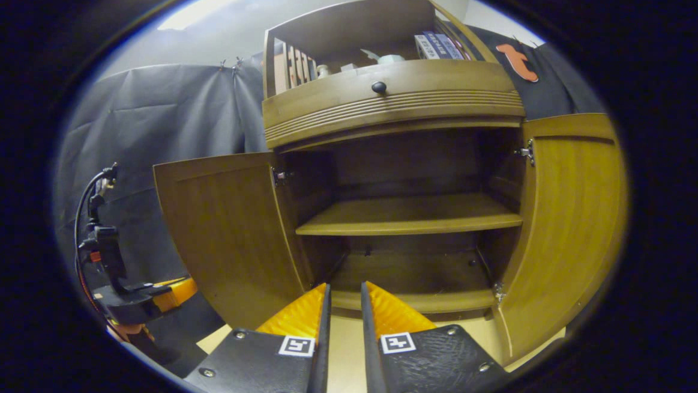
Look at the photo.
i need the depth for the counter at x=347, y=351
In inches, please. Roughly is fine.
Estimated at 13 in.
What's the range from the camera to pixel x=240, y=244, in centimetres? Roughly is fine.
I'd estimate 33 cm.
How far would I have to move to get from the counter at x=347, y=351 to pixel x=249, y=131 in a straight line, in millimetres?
Roughly 1082 mm in a straight line.
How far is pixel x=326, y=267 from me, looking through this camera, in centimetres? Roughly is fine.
Around 64 cm.
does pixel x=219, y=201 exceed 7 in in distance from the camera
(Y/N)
Y.
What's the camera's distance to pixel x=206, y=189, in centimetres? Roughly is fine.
About 27 cm.
